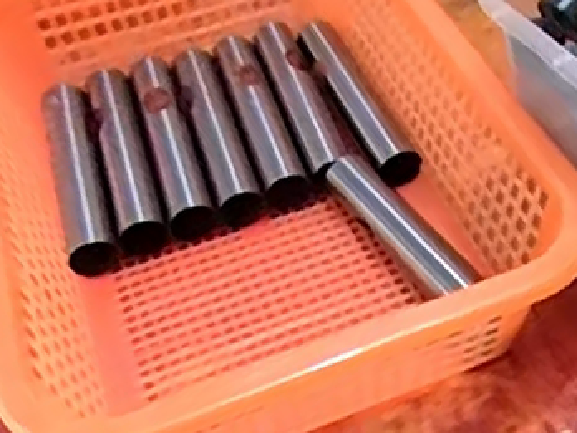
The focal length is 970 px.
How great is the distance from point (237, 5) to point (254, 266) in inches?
7.73

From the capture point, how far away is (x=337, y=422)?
44.3 cm

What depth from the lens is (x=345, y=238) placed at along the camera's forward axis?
1.696 ft

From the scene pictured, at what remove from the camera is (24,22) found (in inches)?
22.79

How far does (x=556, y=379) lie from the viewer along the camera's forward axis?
445mm

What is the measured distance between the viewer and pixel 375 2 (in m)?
0.561

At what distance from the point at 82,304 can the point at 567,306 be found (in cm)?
24.3

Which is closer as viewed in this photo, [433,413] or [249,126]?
[433,413]

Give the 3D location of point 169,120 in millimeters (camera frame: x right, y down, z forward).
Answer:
(-68, -56, 580)

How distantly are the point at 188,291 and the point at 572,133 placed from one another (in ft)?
0.698

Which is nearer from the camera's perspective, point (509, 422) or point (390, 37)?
point (509, 422)

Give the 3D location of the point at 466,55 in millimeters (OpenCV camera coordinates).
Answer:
(88, -80, 476)

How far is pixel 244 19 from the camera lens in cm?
63.6

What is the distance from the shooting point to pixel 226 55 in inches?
23.90

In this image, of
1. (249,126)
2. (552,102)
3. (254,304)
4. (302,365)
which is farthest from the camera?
(249,126)

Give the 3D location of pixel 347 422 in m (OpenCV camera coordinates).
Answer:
(0.027, 0.094, 0.444)

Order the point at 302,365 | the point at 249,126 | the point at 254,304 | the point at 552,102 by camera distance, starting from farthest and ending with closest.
the point at 249,126
the point at 254,304
the point at 552,102
the point at 302,365

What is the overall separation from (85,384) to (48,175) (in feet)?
0.437

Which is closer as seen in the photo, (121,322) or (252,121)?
(121,322)

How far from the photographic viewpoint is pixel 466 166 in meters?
0.492

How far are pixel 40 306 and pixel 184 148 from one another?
15.7 centimetres

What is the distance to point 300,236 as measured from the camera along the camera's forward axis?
52.0 cm

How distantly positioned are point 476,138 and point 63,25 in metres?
0.264
